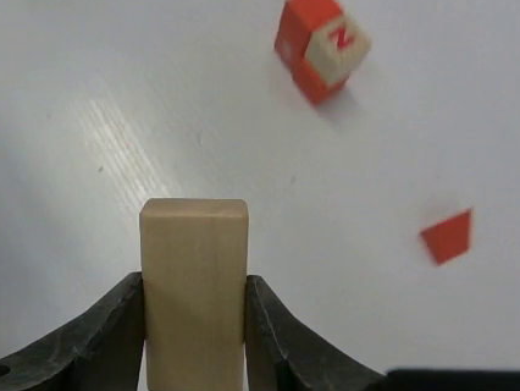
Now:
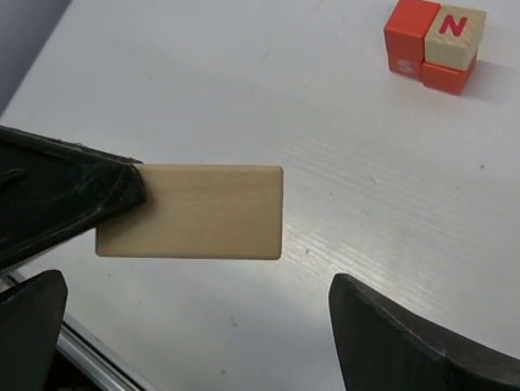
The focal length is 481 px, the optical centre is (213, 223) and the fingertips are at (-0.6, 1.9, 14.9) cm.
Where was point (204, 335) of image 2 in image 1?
out of view
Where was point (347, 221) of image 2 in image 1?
[153, 162]
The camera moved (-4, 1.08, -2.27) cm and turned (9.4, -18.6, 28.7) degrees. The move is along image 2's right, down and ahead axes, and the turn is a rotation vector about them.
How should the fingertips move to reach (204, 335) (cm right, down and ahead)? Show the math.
Match in image 1: out of view, so can't triangulate
Depth: about 40.1 cm
Right of the camera = (x - centre x) * depth / focal length = (204 - 213) * 40.1 / 481 = -0.8 cm
Down from the camera = (y - centre y) * depth / focal length = (335 - 223) * 40.1 / 481 = 9.3 cm
Offset = (right, down, depth) - fingertips = (-0.8, 9.3, 40.1) - (-0.6, 1.9, 14.9) = (-0.2, 7.4, 25.2) cm
Would closing now pinch that exact spot? no
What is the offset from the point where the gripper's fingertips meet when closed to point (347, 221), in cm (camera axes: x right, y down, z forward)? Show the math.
Match in image 1: (153, 162)
Lens distortion: small
With the camera's turn undone = (153, 162) rotated by (-9.4, 18.6, -28.7) degrees = (302, 236)
Shift in x = 302 - 347 = -45 px
Pixels from centre = 302 - 213 = 89 px
Depth = (focal length * move right - pixels from centre * move ahead) / shift = (481 * (-4) - 89 * (-2.27)) / (-45) = (-1924 - (-202.03)) / (-45) = -1721.97 / (-45) = 38.3 cm
Right of the camera = (x - centre x) * depth / focal length = (347 - 213) * 38.3 / 481 = 10.7 cm
Down from the camera = (y - centre y) * depth / focal length = (221 - 223) * 38.3 / 481 = -0.2 cm
Offset = (right, down, depth) - fingertips = (10.7, -0.2, 38.3) - (-0.6, 1.9, 14.9) = (11.3, -2.1, 23.4) cm
Would closing now pinch that exact spot? no
